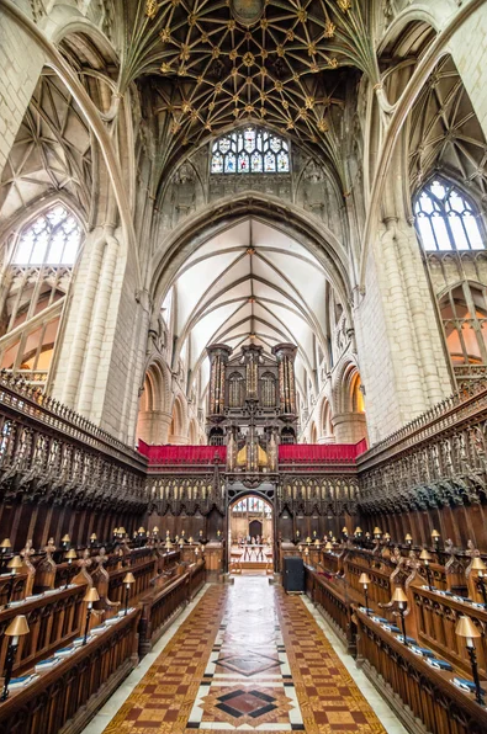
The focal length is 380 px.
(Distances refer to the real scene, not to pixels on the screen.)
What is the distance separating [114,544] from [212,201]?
16.2 m

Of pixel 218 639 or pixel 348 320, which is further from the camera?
pixel 348 320

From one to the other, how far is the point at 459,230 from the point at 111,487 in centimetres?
1686

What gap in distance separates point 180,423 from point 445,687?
2449 centimetres

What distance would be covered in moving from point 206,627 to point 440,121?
1920cm

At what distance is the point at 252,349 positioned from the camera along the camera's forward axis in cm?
2516

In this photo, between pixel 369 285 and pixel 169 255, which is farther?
pixel 169 255

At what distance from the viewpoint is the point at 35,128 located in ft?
50.3

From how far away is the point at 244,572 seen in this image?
14643 mm

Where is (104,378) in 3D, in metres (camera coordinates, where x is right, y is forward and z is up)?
(-4.41, 12.09, -0.37)

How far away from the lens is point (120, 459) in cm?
1239

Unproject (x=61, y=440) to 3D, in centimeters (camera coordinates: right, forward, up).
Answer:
(-416, 871, -167)

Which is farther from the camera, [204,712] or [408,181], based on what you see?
[408,181]

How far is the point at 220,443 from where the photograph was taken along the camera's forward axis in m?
21.9

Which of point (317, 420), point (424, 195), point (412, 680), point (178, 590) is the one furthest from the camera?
point (317, 420)

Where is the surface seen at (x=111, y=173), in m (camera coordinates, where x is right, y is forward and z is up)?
(-4.47, 12.95, 6.59)

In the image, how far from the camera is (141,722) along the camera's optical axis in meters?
3.25

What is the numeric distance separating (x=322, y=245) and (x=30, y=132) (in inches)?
532

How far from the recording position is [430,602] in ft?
14.5

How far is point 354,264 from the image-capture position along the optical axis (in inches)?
651

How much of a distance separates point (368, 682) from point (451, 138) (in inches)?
750

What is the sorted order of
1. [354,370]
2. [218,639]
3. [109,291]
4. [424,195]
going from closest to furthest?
[218,639]
[109,291]
[424,195]
[354,370]

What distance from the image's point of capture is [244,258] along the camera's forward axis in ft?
79.7
